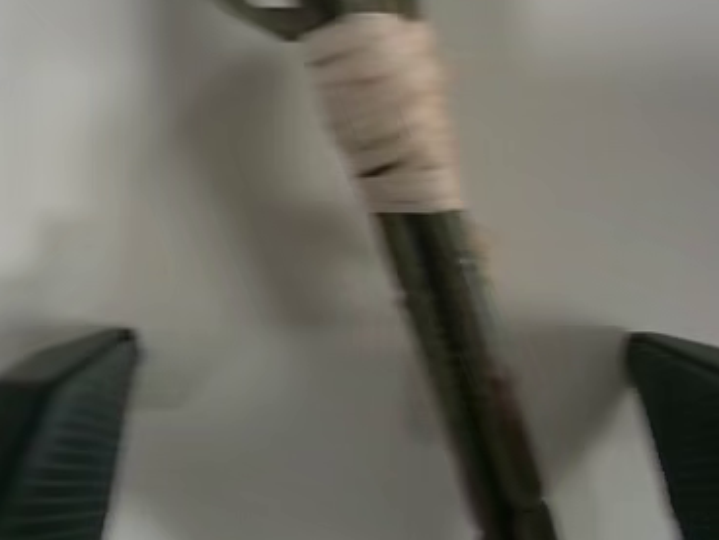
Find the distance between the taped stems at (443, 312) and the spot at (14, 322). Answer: approx. 6.0cm
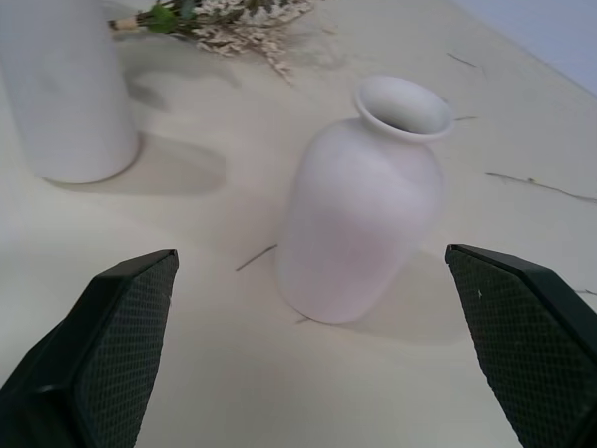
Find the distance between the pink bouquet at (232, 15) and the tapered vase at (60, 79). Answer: approx. 22.6cm
